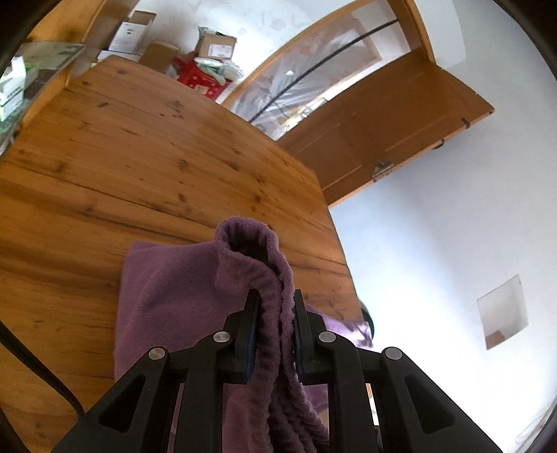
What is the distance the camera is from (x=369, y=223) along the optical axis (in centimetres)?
153.2

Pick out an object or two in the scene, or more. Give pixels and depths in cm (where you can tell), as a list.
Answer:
- wooden door (390, 129): 121.5 cm
- purple fleece garment (174, 286)
- red crate (198, 75): 82.0 cm

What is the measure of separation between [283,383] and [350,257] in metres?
1.632

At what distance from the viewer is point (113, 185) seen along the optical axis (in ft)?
0.631

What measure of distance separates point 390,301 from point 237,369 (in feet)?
5.234

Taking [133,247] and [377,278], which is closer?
[133,247]

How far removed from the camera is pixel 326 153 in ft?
5.176

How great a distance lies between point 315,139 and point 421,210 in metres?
1.051

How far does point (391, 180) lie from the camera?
143.9cm

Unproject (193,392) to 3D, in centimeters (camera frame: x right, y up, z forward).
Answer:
(-2.4, -4.5, 4.8)

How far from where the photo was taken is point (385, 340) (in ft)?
4.385

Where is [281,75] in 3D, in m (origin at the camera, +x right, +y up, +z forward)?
(0.037, 1.355, 1.395)

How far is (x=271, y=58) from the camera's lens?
40.42 inches

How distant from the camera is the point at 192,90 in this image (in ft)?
1.317

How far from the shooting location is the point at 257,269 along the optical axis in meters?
0.109

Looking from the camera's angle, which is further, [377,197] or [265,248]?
[377,197]

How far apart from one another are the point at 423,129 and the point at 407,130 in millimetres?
119

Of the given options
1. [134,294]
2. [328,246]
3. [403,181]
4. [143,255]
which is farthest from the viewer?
[403,181]
